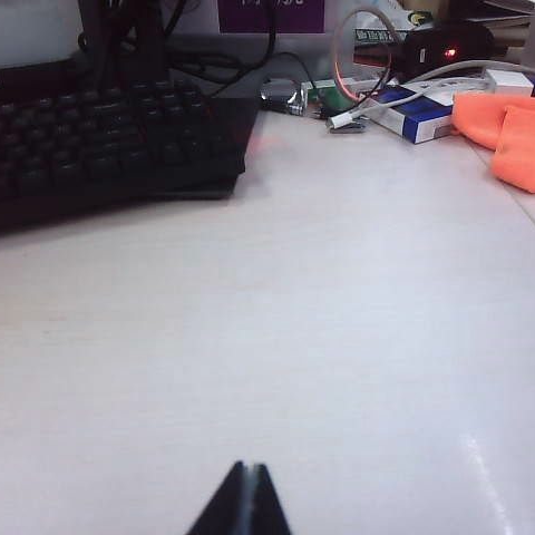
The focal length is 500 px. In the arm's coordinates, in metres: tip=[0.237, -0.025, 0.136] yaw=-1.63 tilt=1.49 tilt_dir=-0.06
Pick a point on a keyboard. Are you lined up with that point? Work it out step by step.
Keyboard: pixel (16, 164)
Spot straight below the gripper: below the image
Gap right in the image ≈ -0.199 m
Gap up in the image ≈ 0.288 m
Image right, in the arm's axes = (cos(yaw), sin(yaw)) = (cos(-1.63), sin(-1.63)) = (-0.059, -0.998)
Image up, in the arm's axes = (-sin(yaw), cos(yaw)) = (0.998, -0.059)
Move = gap right * image right + gap up * image up = -0.199 * (-0.059, -0.998) + 0.288 * (0.998, -0.059) = (0.299, 0.182) m
New position = tip + move = (0.237, -0.025) + (0.299, 0.182) = (0.536, 0.157) m
Distance to move = sqrt(0.299^2 + 0.182^2) = 0.350 m
Lined up (within 0.02 m)? 0.350 >= 0.02, so no
